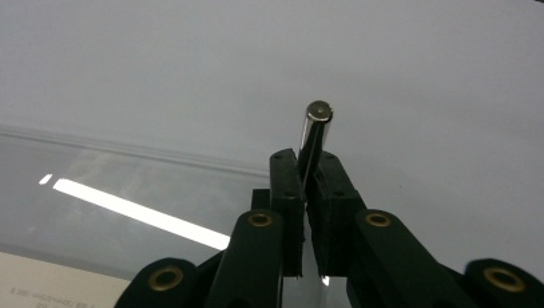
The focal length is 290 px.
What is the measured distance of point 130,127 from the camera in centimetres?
14.4

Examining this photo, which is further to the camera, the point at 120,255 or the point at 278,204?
the point at 120,255

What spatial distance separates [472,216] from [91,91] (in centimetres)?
19.5

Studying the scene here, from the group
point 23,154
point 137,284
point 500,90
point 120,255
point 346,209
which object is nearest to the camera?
point 137,284

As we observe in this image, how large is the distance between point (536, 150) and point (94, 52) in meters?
0.241

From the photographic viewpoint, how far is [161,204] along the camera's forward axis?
0.126 meters

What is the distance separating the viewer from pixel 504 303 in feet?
0.162

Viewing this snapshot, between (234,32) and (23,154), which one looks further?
(234,32)

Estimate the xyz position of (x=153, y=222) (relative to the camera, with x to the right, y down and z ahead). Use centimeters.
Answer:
(-5.0, 2.9, 12.2)

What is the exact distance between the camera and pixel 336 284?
94 mm

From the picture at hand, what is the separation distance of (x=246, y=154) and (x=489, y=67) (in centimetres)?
15.0

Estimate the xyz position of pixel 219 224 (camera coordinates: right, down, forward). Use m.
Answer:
(-0.022, 0.029, 0.122)

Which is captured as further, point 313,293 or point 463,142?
point 463,142

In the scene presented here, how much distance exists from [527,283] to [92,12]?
0.777 ft

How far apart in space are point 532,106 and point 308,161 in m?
0.148

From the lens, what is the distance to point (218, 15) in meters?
0.184

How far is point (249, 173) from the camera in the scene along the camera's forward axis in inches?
5.22

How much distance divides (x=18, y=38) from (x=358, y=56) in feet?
0.659

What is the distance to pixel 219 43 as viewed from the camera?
0.564ft

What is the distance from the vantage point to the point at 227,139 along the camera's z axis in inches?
5.54

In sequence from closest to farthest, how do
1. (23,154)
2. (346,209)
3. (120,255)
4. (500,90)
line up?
1. (346,209)
2. (120,255)
3. (23,154)
4. (500,90)

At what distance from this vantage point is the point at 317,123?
0.072 metres

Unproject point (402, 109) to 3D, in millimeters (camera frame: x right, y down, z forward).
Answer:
(69, -23, 151)
